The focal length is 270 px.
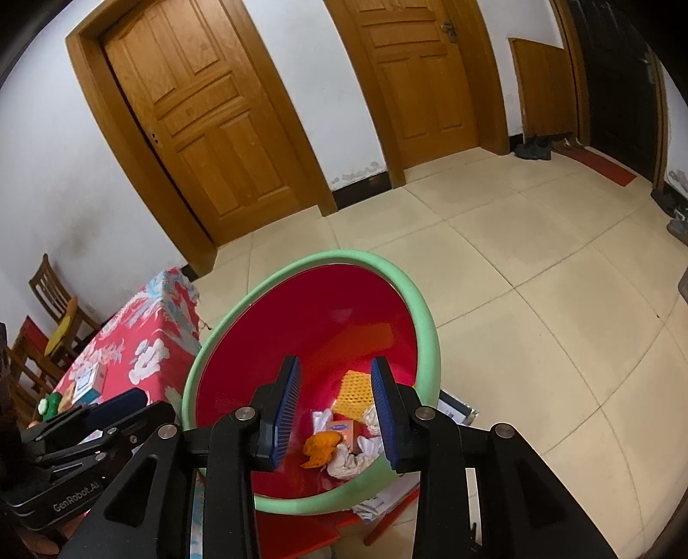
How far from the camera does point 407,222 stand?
1202mm

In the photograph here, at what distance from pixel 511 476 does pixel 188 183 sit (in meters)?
1.86

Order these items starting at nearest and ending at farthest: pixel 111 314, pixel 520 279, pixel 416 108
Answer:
pixel 520 279 → pixel 416 108 → pixel 111 314

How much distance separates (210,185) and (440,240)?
1.39 meters

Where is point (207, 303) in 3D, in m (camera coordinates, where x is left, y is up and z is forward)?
(0.716, -0.049, 1.342)

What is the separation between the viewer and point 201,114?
1.14 meters

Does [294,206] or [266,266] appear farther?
[294,206]

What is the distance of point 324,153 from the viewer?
126.1 cm

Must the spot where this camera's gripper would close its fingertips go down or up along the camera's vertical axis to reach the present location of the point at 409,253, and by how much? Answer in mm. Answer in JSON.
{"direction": "up", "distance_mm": 204}

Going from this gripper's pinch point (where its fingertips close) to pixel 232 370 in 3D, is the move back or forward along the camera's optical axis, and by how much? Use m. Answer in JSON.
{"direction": "forward", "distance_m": 0.161}

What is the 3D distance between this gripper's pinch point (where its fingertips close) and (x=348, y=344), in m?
0.25

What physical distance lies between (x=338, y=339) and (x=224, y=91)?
5.020 feet

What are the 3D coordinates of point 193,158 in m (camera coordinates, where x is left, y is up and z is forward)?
(0.888, 0.837, 1.316)

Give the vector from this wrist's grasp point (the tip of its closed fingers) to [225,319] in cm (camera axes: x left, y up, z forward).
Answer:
(13.0, 0.8, 15.8)

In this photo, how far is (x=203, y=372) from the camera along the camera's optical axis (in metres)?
0.25

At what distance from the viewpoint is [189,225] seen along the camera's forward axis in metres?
1.49

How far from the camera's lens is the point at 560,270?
720 millimetres

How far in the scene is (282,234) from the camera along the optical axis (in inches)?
60.44

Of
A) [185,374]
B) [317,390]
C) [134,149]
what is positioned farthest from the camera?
[134,149]

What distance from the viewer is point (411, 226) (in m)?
1.17

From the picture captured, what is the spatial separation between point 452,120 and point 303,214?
123.6 centimetres

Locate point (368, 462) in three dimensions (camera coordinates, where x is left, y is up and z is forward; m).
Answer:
(-0.044, -0.235, 0.319)

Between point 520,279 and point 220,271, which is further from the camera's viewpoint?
point 220,271

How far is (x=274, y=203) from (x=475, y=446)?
1.73 m

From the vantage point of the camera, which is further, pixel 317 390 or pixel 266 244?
pixel 266 244

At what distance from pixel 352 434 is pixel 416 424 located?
310mm

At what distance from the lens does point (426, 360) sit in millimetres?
159
